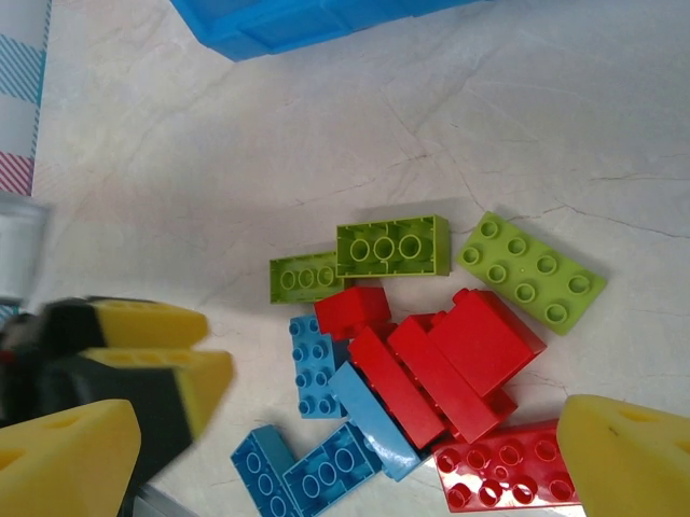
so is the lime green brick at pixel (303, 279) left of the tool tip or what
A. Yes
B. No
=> A
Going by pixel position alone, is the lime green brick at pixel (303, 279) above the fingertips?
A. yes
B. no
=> A
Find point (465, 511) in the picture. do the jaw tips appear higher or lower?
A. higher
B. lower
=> A
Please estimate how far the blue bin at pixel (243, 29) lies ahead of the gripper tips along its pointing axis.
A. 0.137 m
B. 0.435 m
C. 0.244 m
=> C
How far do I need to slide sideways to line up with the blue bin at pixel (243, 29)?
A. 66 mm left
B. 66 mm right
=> A
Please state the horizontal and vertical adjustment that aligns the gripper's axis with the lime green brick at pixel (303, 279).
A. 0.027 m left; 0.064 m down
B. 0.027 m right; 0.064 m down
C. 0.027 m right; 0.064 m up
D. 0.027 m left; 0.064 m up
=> A
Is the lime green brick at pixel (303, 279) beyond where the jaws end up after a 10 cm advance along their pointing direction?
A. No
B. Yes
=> B
